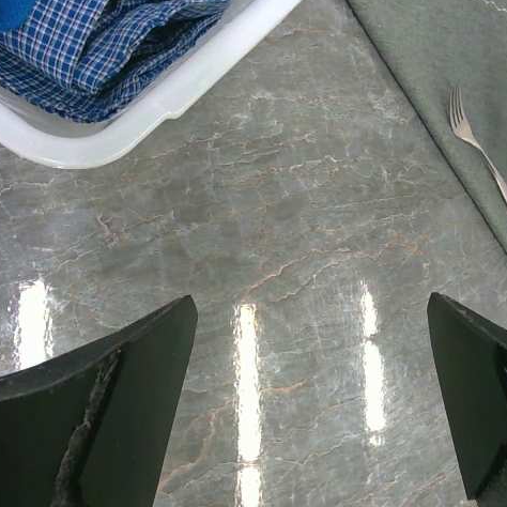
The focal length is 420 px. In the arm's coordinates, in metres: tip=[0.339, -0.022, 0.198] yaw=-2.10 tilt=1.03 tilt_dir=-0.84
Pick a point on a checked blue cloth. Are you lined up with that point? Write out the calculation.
Checked blue cloth: pixel (87, 51)
Going straight down, the gripper lands at: (199, 294)
Offset right in the picture: about -0.078 m
Offset up in the picture: about 0.129 m
Picture right, in the arm's axes = (cos(yaw), sin(yaw)) = (cos(-2.10), sin(-2.10)) = (-0.505, -0.863)
Picture up, in the arm's axes = (-sin(yaw), cos(yaw)) = (0.863, -0.505)
Move = offset right * picture right + offset up * picture up = -0.078 * (-0.505, -0.863) + 0.129 * (0.863, -0.505) = (0.151, 0.002) m
Goal = tip + move = (0.339, -0.022) + (0.151, 0.002) = (0.490, -0.020) m
Distance to move = sqrt(0.151^2 + 0.002^2) = 0.151 m
Lined up (within 0.02 m)? 0.151 >= 0.02, so no
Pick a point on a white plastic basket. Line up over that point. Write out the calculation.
White plastic basket: pixel (50, 140)
Going straight down, the gripper lands at: (199, 294)
Offset right in the picture: about -0.090 m
Offset up in the picture: about 0.070 m
Picture right, in the arm's axes = (cos(yaw), sin(yaw)) = (cos(-2.10), sin(-2.10)) = (-0.505, -0.863)
Picture up, in the arm's axes = (-sin(yaw), cos(yaw)) = (0.863, -0.505)
Move = offset right * picture right + offset up * picture up = -0.090 * (-0.505, -0.863) + 0.070 * (0.863, -0.505) = (0.106, 0.042) m
Goal = tip + move = (0.339, -0.022) + (0.106, 0.042) = (0.445, 0.020) m
Distance to move = sqrt(0.106^2 + 0.042^2) = 0.114 m
Lined up already (within 0.02 m)? 0.114 >= 0.02, so no
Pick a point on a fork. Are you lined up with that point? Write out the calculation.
Fork: pixel (457, 117)
Going straight down, the gripper lands at: (199, 294)
Offset right in the picture: about 0.268 m
Offset up in the picture: about 0.186 m
Picture right, in the arm's axes = (cos(yaw), sin(yaw)) = (cos(-2.10), sin(-2.10)) = (-0.505, -0.863)
Picture up, in the arm's axes = (-sin(yaw), cos(yaw)) = (0.863, -0.505)
Move = offset right * picture right + offset up * picture up = 0.268 * (-0.505, -0.863) + 0.186 * (0.863, -0.505) = (0.025, -0.325) m
Goal = tip + move = (0.339, -0.022) + (0.025, -0.325) = (0.364, -0.347) m
Distance to move = sqrt(0.025^2 + (-0.325)^2) = 0.326 m
Lined up (within 0.02 m)? 0.326 >= 0.02, so no
